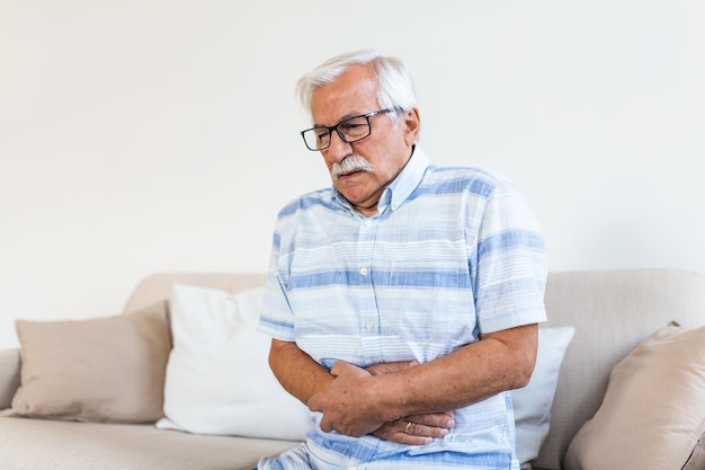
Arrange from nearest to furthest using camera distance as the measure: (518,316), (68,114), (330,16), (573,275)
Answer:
1. (518,316)
2. (573,275)
3. (330,16)
4. (68,114)

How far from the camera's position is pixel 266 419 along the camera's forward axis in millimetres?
2279

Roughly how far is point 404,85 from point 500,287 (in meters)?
0.47

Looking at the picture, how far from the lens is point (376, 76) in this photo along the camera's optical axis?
1.69m

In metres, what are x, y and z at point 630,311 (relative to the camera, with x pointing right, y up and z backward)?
(0.66, -0.18, -2.06)

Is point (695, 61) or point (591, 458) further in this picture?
point (695, 61)

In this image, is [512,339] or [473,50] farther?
[473,50]

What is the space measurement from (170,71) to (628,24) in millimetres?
1670

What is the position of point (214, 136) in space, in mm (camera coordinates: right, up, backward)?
(-490, 348, -3074)

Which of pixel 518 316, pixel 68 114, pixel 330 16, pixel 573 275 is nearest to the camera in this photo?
pixel 518 316

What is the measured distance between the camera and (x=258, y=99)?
9.73 feet

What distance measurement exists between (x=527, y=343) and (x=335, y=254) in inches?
17.0

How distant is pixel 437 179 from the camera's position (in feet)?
5.53

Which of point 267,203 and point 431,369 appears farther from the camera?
point 267,203

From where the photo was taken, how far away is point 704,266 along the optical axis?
7.31 ft

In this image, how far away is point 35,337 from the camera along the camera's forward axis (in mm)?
2602

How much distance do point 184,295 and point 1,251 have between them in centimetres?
147

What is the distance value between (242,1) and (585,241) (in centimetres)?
146

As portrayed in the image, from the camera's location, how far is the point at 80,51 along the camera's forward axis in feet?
11.3

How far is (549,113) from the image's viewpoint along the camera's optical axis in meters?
2.39

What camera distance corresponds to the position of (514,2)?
8.04 ft

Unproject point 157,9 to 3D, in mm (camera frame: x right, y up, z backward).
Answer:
(-731, 843, -3236)

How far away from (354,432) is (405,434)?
0.09m
